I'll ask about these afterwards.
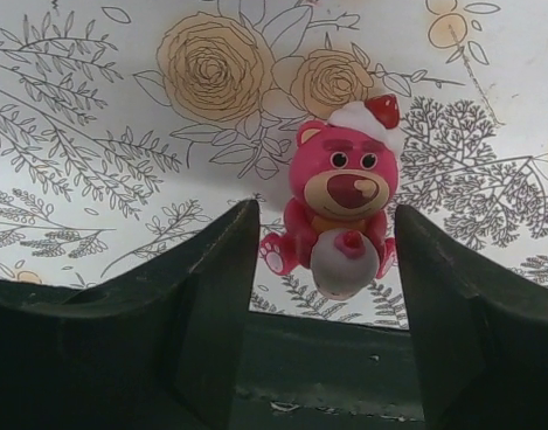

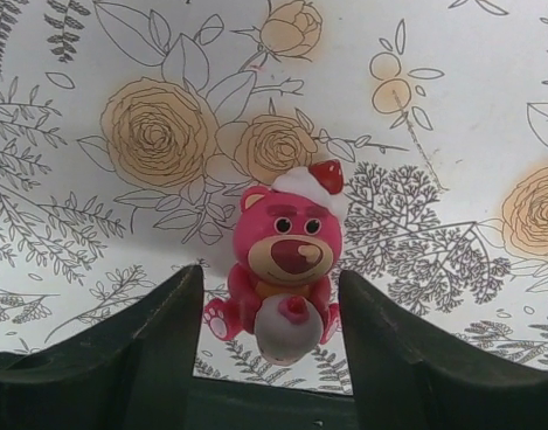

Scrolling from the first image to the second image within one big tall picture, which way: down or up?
Up.
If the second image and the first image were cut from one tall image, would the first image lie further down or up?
Down.
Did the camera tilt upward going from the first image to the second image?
Yes.
